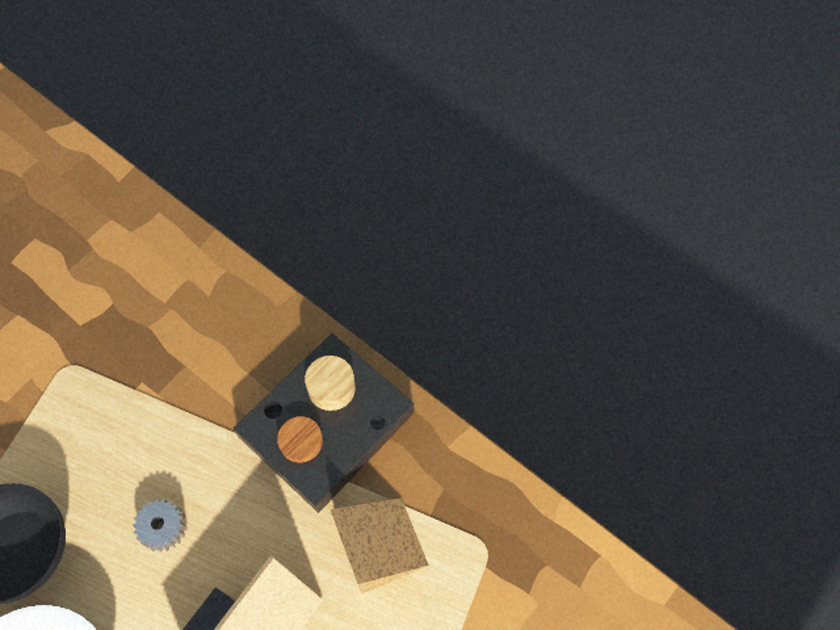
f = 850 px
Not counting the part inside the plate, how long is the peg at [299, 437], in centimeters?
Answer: 1.1 centimeters
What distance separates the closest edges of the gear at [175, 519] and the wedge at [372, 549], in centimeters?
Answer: 13.3 centimeters
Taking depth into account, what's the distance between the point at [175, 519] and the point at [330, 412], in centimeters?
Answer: 16.3 centimeters
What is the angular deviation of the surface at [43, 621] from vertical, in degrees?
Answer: 32°
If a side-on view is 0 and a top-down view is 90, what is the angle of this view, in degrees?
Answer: 65°
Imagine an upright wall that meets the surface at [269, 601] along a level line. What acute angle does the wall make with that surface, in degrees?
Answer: 33°
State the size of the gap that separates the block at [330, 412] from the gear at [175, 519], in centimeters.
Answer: 8.1 centimeters
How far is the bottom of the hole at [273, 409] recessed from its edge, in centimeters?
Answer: 1.5 centimeters
